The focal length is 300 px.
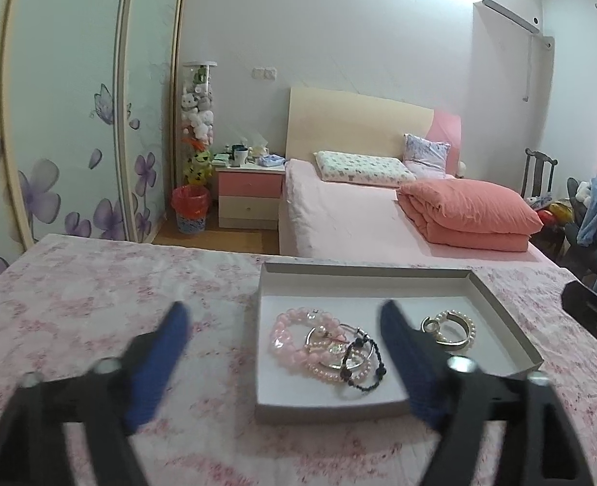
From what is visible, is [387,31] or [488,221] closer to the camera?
[488,221]

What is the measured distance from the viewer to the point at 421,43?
6.104 ft

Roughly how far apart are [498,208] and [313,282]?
1.242 meters

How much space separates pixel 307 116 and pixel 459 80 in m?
1.414

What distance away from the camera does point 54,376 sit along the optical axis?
7.81 inches

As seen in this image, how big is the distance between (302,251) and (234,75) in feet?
5.074

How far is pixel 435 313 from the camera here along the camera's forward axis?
1.207 feet

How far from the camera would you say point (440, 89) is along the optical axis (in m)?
2.046

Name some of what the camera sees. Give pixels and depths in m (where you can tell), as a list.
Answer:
- black bead bracelet [365,365]
- shallow grey tray [506,316]: 0.323 m
- pink nightstand [249,200]: 2.011 m
- silver bangle [455,326]
- folded salmon quilt [469,215]: 1.163 m
- red bin [190,210]: 1.889 m

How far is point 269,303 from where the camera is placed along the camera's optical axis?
35.7cm

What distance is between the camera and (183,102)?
177.7 centimetres

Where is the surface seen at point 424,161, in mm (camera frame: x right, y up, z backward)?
(988, 624, -2114)

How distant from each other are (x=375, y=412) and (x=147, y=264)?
1.167 feet

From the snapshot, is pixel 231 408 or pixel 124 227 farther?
pixel 124 227

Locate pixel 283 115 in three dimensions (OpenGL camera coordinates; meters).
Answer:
(-0.110, 0.951, -2.080)

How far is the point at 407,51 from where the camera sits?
1.892 metres

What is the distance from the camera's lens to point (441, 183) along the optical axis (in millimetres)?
1350

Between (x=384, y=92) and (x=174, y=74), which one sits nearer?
(x=174, y=74)
